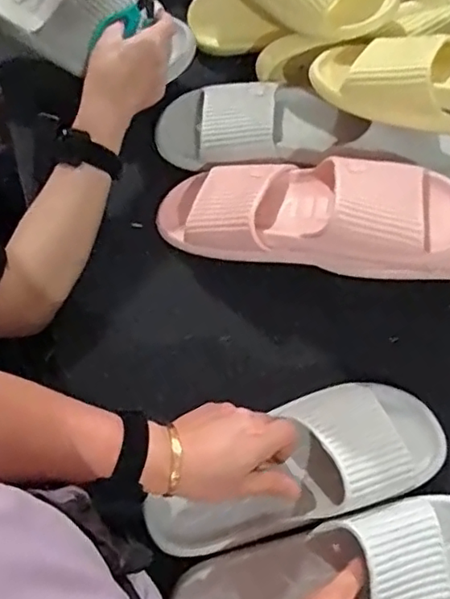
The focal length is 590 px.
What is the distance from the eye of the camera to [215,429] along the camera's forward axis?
1.564ft

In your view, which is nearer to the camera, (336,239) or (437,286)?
(336,239)

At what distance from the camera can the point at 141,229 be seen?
2.091 feet

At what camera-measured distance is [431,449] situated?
0.56 metres

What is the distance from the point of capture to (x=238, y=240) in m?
0.59

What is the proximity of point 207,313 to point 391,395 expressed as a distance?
0.646 feet

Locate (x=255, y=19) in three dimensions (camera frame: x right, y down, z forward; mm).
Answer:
(37, -342, 712)

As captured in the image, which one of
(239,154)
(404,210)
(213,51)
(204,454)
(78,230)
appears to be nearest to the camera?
(204,454)

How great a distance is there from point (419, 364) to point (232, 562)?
26.6cm

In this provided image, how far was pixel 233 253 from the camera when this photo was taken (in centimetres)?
60.6

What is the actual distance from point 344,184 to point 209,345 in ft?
0.68

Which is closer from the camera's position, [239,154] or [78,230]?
[78,230]

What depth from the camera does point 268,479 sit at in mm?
488

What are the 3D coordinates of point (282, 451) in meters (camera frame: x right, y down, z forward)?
(0.049, 0.128, 0.506)

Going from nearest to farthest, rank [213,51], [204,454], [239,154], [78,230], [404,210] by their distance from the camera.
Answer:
[204,454]
[404,210]
[78,230]
[239,154]
[213,51]

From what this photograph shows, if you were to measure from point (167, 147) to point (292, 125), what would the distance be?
0.15 metres

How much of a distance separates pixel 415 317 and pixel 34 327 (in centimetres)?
38.5

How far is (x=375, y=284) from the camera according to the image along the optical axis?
2.027 feet

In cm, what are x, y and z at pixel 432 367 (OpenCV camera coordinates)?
(21.1, 6.8, 60.8)

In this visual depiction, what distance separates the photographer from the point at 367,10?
0.61 m

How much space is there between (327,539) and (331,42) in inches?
19.35

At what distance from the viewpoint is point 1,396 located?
40.7cm

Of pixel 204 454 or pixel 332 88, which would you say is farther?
pixel 332 88
